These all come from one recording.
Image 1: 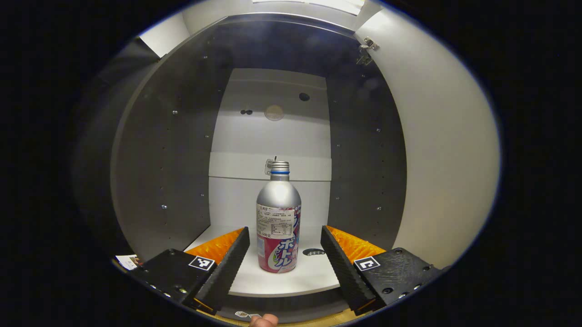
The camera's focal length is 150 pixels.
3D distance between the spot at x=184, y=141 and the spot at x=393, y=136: 35 cm.
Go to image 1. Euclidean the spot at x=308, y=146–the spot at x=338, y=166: 11 cm.
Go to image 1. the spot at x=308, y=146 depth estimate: 42 cm.
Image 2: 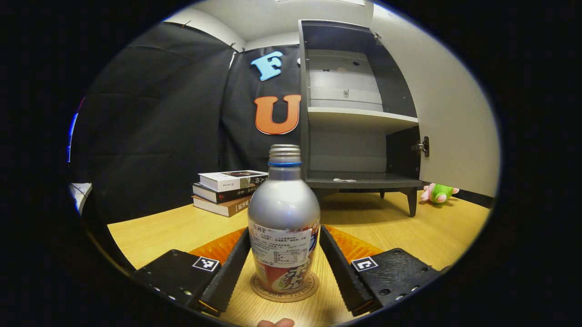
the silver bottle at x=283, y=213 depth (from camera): 10 cm.
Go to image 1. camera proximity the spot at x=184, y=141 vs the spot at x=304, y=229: The spot at x=184, y=141.
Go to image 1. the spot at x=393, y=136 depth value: 18 cm.
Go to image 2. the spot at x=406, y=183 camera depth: 29 cm.
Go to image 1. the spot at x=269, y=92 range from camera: 41 cm.
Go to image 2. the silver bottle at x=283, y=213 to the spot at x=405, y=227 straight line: 40 cm.
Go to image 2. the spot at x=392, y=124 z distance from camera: 35 cm.
